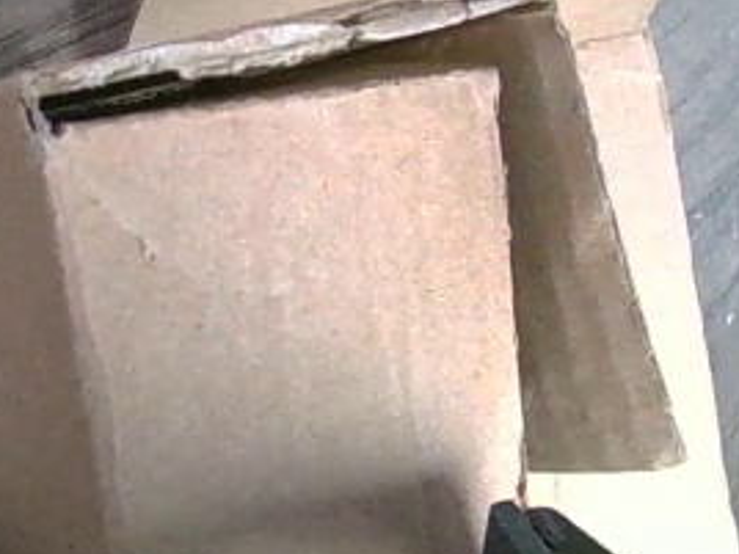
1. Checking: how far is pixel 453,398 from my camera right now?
~9.6 centimeters
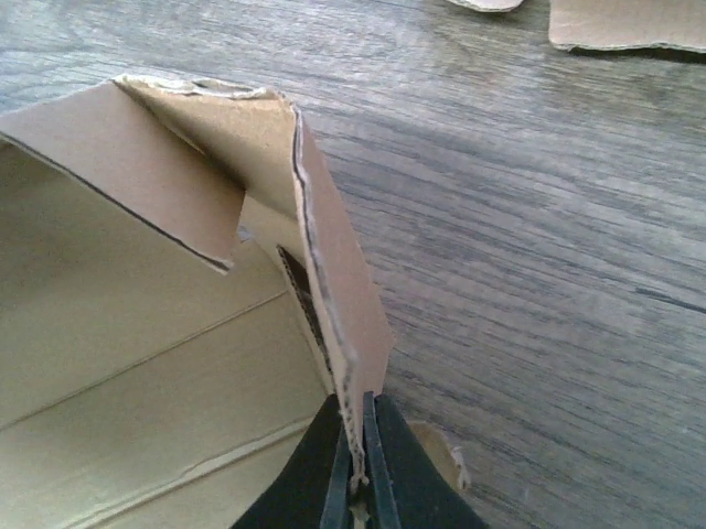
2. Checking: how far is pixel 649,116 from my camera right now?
~15.4 centimeters
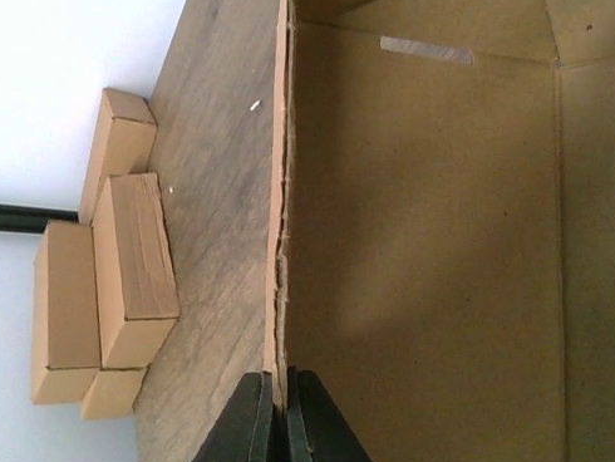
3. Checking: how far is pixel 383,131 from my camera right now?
~14.0 centimeters
